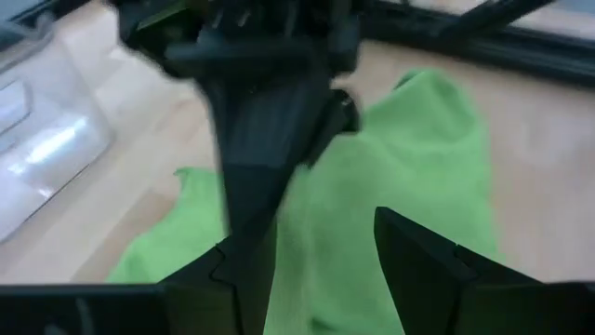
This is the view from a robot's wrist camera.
does the tool need to go right to center on the green cloth at (410, 167)
A: No
B: Yes
Answer: B
how far forward along the approach axis is the green cloth at (410, 167) relative to the finger tips
A: 9 centimeters
B: 14 centimeters
C: 22 centimeters
Answer: B
